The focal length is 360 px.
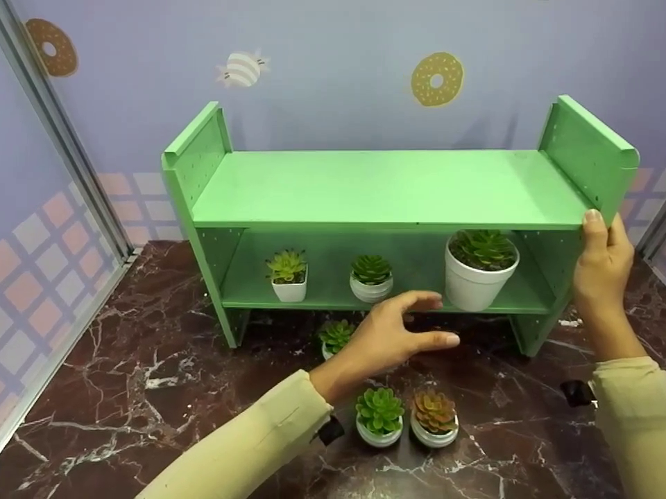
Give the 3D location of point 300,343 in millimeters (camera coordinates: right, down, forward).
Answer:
(-57, 165, 634)

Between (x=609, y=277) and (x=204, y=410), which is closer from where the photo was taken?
(x=609, y=277)

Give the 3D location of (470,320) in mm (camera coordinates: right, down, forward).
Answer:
(250, 129, 662)

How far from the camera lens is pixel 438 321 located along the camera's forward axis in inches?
25.95

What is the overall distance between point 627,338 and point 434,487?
28.5 centimetres

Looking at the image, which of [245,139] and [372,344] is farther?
[245,139]

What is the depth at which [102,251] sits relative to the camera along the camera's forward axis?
2.740ft

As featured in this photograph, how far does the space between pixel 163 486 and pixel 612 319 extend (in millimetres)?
487

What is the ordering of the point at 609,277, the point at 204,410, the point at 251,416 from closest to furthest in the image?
the point at 251,416 < the point at 609,277 < the point at 204,410

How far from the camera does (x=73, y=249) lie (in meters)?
0.747

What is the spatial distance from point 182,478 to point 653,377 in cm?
47.3

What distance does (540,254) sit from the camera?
23.22 inches

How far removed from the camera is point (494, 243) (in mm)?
465

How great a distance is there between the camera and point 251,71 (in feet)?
2.093

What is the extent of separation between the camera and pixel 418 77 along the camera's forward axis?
63.6 cm

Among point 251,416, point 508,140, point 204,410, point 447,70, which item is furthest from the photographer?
point 508,140

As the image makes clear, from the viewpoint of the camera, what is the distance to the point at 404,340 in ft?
1.307

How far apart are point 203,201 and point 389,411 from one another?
14.49 inches

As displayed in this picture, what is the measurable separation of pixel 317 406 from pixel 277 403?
0.041 metres

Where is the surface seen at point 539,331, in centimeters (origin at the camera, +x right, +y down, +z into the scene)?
(31.2, 12.5, 55.0)

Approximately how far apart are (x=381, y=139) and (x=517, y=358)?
456mm

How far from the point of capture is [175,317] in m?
0.688

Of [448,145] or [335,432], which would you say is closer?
[335,432]
